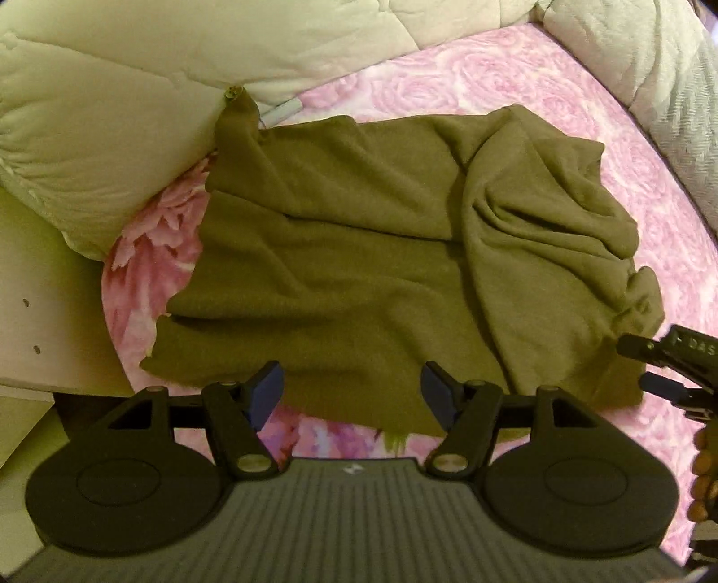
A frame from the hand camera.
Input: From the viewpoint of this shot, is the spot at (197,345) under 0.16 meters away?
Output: no
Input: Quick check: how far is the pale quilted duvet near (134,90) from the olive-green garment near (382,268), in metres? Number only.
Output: 0.253
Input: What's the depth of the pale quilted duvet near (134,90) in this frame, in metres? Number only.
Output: 0.190
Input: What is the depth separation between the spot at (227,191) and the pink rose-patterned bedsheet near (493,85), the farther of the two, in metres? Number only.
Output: 0.081
